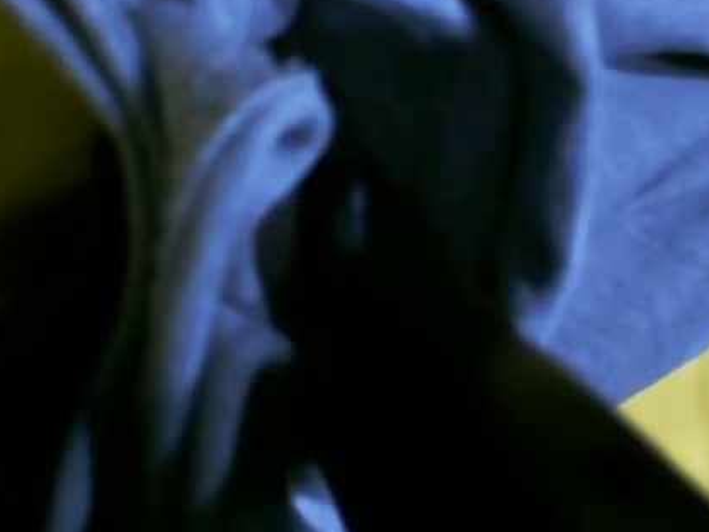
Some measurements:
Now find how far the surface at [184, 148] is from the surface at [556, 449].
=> 4.4 centimeters
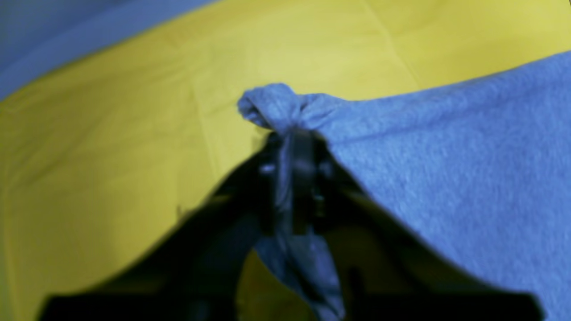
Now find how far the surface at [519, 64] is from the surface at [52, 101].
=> 56.4 centimeters
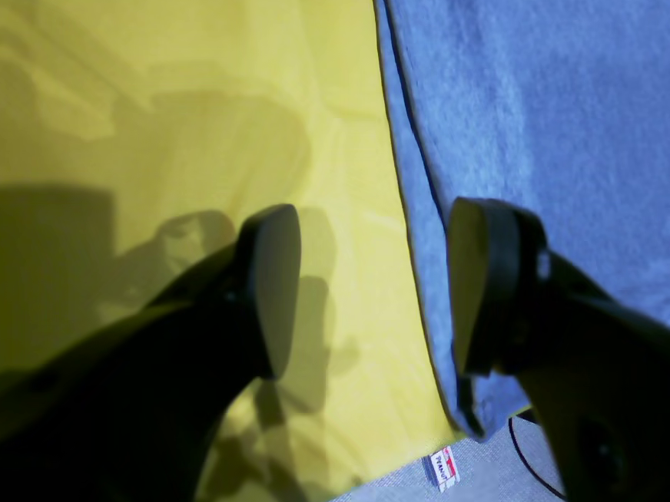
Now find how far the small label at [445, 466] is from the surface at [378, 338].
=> 92.4 centimeters
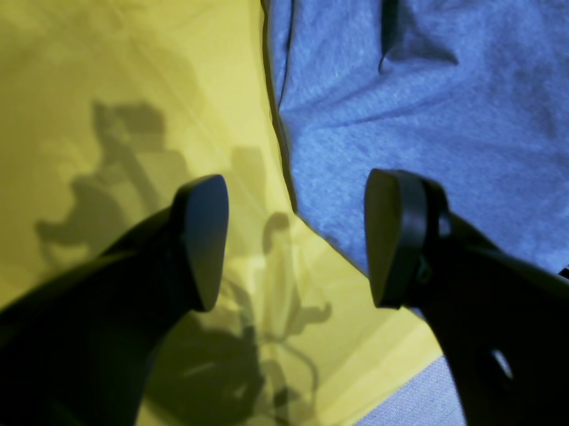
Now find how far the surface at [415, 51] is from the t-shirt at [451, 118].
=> 6.6 centimeters
